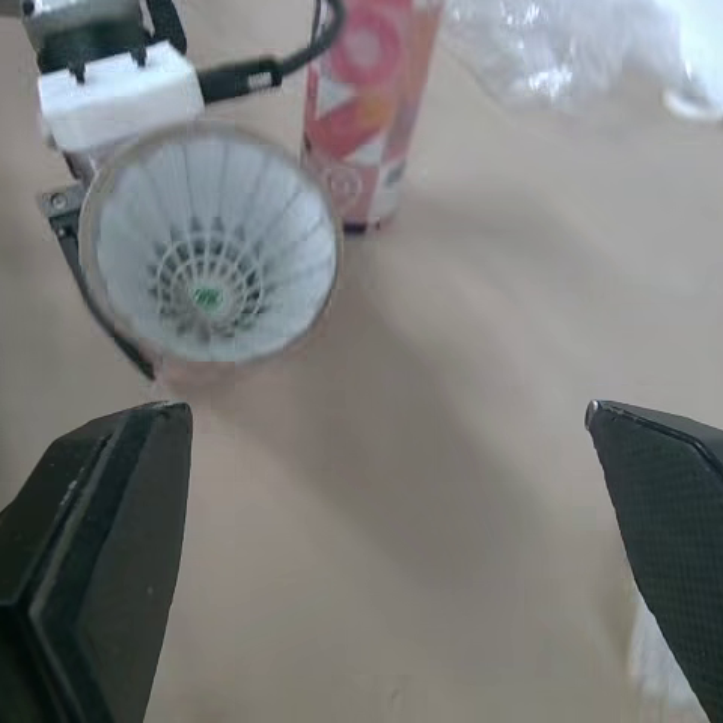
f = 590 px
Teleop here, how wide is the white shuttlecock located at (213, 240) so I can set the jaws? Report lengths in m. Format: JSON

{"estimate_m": 0.069}

